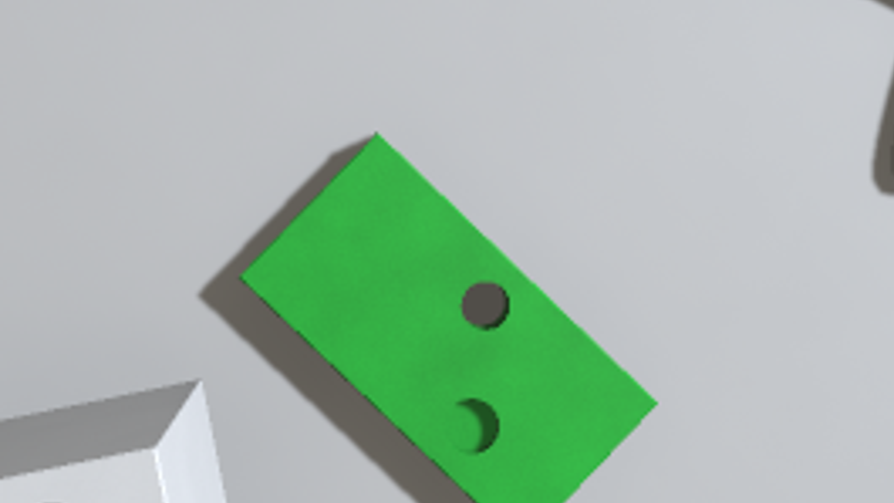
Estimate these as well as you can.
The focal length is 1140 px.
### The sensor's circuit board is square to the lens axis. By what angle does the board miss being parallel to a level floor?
7°

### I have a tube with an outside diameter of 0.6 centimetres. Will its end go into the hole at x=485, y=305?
yes

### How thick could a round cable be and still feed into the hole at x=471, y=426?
1.3 centimetres

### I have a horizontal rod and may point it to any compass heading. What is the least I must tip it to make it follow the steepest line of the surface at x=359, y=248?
0°

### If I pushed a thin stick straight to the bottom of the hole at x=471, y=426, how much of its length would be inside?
0.3 centimetres

